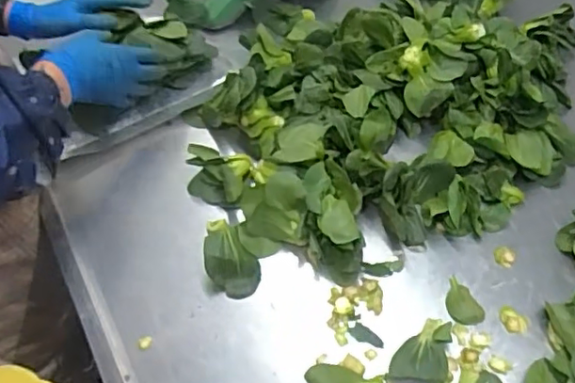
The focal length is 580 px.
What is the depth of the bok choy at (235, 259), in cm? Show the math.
Endpoints: (211, 223), (248, 297)
Real span ~ 9.7 cm
Apparent span = sqrt((248 - 211)**2 + (297 - 223)**2) = 83 px
Depth = focal length * real span / apparent span = 580 * 9.7 / 83 = 67.8 cm
